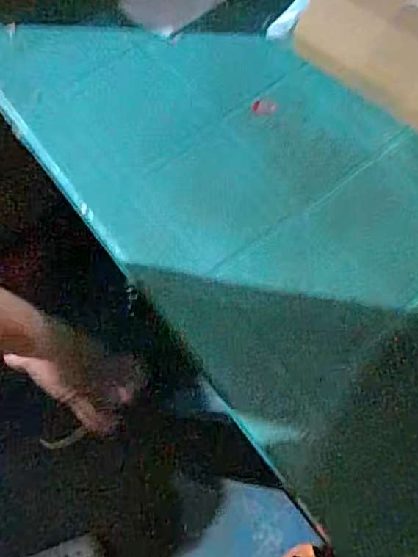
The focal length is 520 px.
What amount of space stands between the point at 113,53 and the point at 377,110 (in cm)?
24.0

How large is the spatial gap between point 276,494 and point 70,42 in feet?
2.599

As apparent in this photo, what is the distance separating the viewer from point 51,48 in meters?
0.465

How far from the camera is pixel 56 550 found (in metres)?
0.918

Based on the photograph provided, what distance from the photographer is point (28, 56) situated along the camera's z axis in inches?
18.42

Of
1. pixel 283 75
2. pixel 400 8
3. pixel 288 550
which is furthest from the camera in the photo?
pixel 288 550

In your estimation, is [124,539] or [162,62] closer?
[162,62]

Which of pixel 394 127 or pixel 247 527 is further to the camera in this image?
pixel 247 527

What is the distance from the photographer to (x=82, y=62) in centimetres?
46.1

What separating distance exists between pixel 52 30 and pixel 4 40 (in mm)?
44

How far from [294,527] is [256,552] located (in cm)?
7.4

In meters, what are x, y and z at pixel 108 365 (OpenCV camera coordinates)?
(-0.175, 0.151, 0.955)

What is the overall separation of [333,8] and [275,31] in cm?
5.2

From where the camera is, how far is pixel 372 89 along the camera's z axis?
1.389 ft

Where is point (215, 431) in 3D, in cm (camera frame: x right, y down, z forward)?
(1.5, 27.6, 98.0)

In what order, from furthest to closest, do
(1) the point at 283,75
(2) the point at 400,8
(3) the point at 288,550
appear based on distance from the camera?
(3) the point at 288,550
(1) the point at 283,75
(2) the point at 400,8

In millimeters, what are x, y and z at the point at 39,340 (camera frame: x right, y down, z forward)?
(-127, 45, 413)

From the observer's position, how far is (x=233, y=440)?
38.30 inches

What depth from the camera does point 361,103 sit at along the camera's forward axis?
428mm

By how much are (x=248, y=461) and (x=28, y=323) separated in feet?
2.171

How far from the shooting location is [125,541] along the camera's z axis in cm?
95.5

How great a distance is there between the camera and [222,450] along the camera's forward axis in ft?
3.196

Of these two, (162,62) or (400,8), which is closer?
(400,8)
